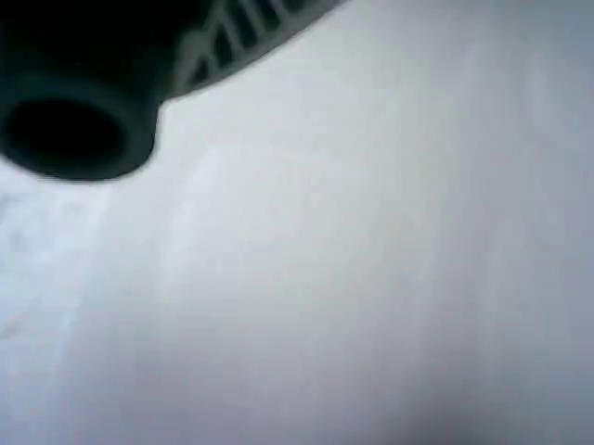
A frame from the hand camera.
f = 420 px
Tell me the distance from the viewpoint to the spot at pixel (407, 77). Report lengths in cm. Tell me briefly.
The depth of the spot at pixel (407, 77) is 19.2 cm.
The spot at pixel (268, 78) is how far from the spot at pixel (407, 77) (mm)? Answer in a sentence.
A straight line from the spot at pixel (407, 77) to the spot at pixel (268, 78) would be 63 mm long.
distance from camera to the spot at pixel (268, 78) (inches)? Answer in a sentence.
The range from the camera to the spot at pixel (268, 78) is 7.5 in.
